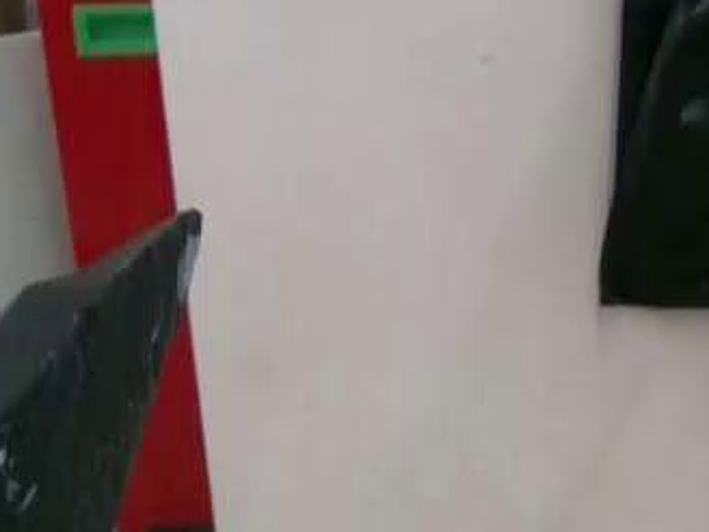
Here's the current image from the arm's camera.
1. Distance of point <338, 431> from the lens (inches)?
27.0
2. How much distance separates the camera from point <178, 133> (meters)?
0.611
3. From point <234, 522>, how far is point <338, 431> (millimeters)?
134
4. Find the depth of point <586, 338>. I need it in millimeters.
637
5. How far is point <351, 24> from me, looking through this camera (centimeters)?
57.1
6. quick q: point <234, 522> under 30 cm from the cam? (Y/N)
N
